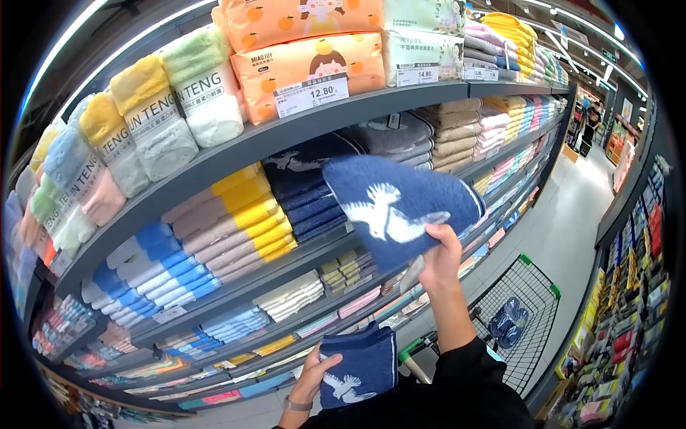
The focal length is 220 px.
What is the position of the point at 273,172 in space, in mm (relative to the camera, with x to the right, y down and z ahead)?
(-124, -93, 383)

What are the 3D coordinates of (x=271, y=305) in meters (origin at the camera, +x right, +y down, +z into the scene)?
(-0.194, 0.231, 0.563)

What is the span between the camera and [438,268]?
288mm

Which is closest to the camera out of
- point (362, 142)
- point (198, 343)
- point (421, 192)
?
point (421, 192)

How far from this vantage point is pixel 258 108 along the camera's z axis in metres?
0.240

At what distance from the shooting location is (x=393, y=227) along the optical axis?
0.266m

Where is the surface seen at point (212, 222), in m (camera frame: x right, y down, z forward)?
(-0.218, 0.000, 0.328)

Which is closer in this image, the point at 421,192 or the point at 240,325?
the point at 421,192

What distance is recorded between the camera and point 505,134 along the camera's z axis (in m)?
0.596

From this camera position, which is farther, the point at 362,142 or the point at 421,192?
the point at 362,142

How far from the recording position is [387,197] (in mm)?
268

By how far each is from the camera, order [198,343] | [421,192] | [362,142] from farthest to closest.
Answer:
[198,343] > [362,142] > [421,192]

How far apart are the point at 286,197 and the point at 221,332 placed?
49.4cm

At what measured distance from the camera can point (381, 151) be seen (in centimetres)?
41.5

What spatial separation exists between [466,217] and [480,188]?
63.4 centimetres

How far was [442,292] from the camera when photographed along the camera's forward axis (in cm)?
29.6

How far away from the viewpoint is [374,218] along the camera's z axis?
0.269m

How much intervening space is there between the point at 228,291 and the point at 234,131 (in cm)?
34.5

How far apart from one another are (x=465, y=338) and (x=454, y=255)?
18.5cm

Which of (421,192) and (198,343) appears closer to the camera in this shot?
(421,192)

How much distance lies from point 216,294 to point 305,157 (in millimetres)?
355

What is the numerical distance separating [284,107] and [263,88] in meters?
0.039

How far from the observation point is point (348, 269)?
23.91 inches
